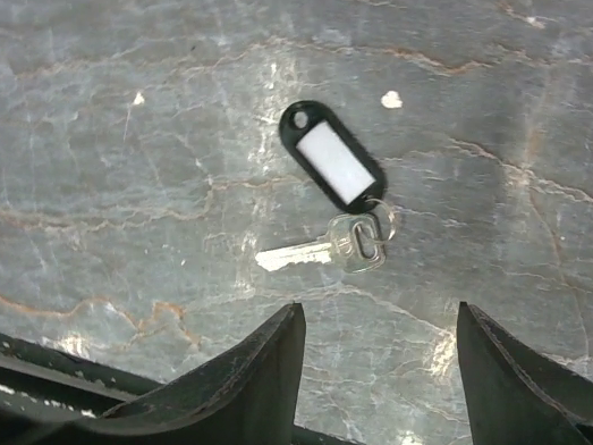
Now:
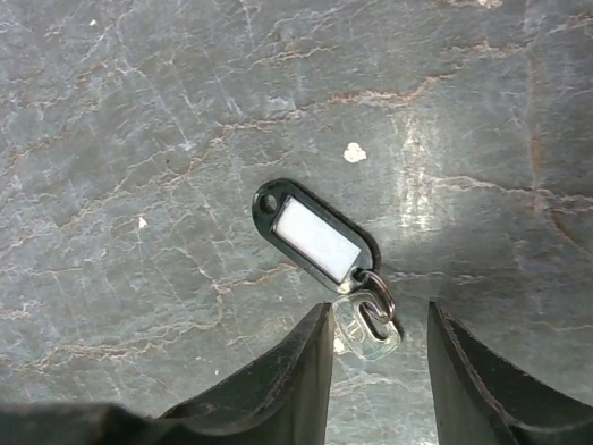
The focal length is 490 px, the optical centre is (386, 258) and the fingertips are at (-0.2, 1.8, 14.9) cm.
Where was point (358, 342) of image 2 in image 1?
[345, 256]
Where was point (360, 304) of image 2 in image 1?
[356, 225]
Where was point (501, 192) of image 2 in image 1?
[499, 164]
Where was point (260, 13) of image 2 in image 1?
out of view
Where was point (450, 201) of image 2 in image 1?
[458, 161]
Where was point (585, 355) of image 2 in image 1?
[520, 294]
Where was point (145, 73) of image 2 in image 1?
out of view
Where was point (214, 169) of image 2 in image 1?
[246, 72]
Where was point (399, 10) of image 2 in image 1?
[466, 1]
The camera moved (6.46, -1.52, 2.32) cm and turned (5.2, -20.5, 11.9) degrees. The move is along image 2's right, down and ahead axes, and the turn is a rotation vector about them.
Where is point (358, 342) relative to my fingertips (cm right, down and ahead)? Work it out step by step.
In image 1: (345, 256)
Lens distortion: small
With the camera's turn undone = (345, 256) rotated by (-5.2, 20.5, -11.9) degrees = (528, 291)
Parallax in x = 528 - 358 = 170 px
Pixels from centre = 528 - 386 = 142 px
Depth = (focal length * move right - pixels from centre * move ahead) / parallax = (490 * 6.46 - 142 * 2.32) / 170 = (3165.4 - 329.44) / 170 = 2835.96 / 170 = 16.7 cm
Right of the camera = (x - centre x) * depth / focal length = (358 - 386) * 16.7 / 490 = -1.0 cm
Down from the camera = (y - centre y) * depth / focal length = (342 - 258) * 16.7 / 490 = 2.9 cm
From the fingertips = (right, down, depth) - fingertips = (-1.0, 2.9, 16.7) - (-0.2, 1.8, 14.9) = (-0.8, 1.1, 1.8) cm
Between the fingers? no
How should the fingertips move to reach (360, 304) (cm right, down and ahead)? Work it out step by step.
In image 1: (356, 225)
Lens distortion: small
With the camera's turn undone = (356, 225) rotated by (-5.2, 20.5, -11.9) degrees = (533, 258)
Parallax in x = 533 - 360 = 173 px
Pixels from centre = 533 - 386 = 147 px
Depth = (focal length * move right - pixels from centre * move ahead) / parallax = (490 * 6.46 - 147 * 2.32) / 173 = (3165.4 - 341.04) / 173 = 2824.36 / 173 = 16.3 cm
Right of the camera = (x - centre x) * depth / focal length = (360 - 386) * 16.3 / 490 = -0.9 cm
Down from the camera = (y - centre y) * depth / focal length = (304 - 258) * 16.3 / 490 = 1.5 cm
From the fingertips = (right, down, depth) - fingertips = (-0.9, 1.5, 16.3) - (-0.2, 1.8, 14.9) = (-0.7, -0.3, 1.4) cm
Between the fingers? maybe
